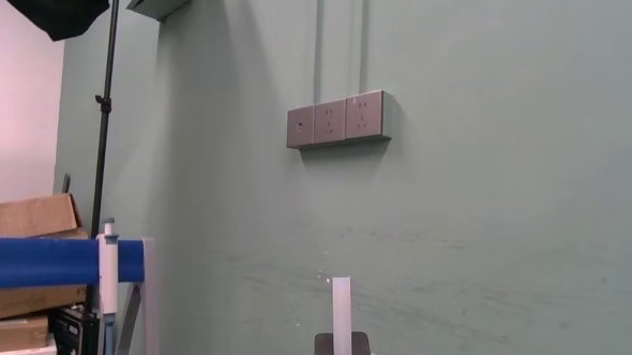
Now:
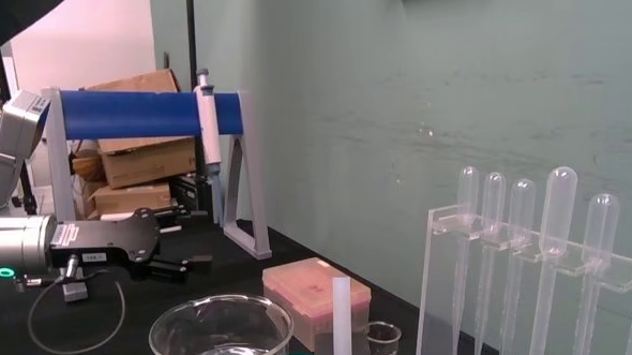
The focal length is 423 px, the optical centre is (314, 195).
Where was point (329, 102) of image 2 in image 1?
[233, 242]
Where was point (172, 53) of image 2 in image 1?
[75, 176]
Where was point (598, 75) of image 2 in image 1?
[459, 242]
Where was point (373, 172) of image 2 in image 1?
[274, 314]
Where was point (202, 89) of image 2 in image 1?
[106, 238]
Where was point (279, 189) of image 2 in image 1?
[175, 327]
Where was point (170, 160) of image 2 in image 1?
[55, 290]
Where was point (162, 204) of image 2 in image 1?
[35, 343]
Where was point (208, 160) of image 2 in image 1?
[103, 310]
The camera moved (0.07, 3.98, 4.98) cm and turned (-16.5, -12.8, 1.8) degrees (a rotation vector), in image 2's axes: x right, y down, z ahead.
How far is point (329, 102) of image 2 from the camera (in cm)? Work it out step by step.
Same point in image 1: (233, 242)
Lens distortion: small
With the camera's turn undone = (233, 242) rotated by (16.5, 12.8, -1.8) degrees = (328, 120)
Shift in y = 120 - 102 = 18 px
Pixels from centre = 120 - 195 = -75 px
Depth = (focal length · move down - pixels from centre · move ahead) / shift = (423 · 3.98 - (-75) · 4.98) / 18 = (1683.54 - (-373.5)) / 18 = 2057.04 / 18 = 114.3 cm
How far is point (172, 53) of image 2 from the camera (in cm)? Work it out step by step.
Same point in image 1: (75, 176)
Lens distortion: small
With the camera's turn undone = (75, 176) rotated by (16.5, 12.8, -1.8) degrees = (177, 62)
Shift in y = 62 - 53 = 9 px, too small to triangulate
Depth ≈ 227.0 cm
